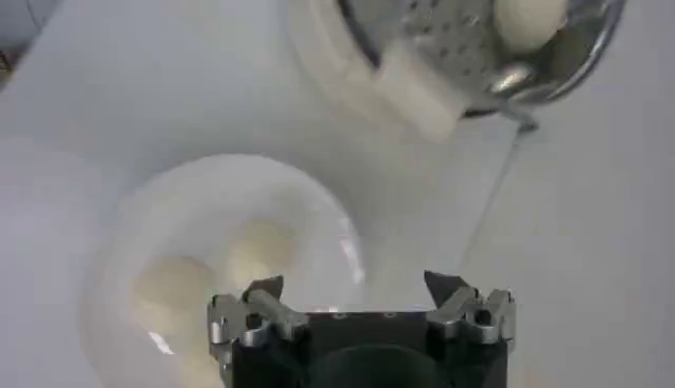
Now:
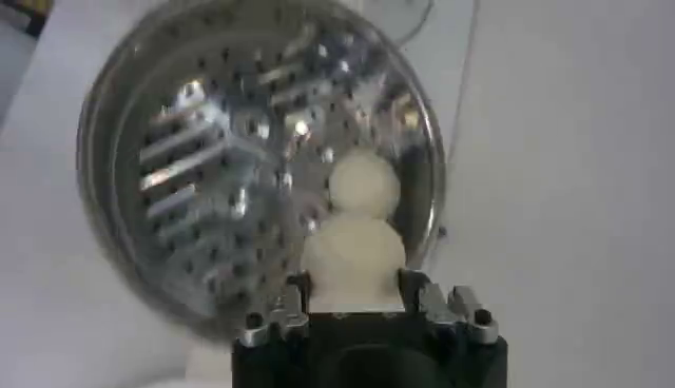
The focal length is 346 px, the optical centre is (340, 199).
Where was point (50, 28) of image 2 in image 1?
out of view
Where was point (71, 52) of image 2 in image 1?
out of view
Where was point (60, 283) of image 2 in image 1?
[175, 47]
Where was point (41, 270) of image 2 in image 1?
[162, 26]
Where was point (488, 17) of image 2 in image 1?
out of view
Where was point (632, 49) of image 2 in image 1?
out of view
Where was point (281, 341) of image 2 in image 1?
on the gripper
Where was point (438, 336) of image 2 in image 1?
on the gripper
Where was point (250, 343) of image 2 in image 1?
on the gripper
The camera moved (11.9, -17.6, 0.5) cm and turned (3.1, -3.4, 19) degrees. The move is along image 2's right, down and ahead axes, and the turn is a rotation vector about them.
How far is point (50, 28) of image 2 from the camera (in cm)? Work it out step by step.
Same point in image 1: out of view, so can't triangulate
Estimated depth ≈ 40.8 cm
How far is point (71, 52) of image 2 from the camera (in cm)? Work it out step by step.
Same point in image 1: out of view, so can't triangulate
Estimated depth ≈ 41.3 cm
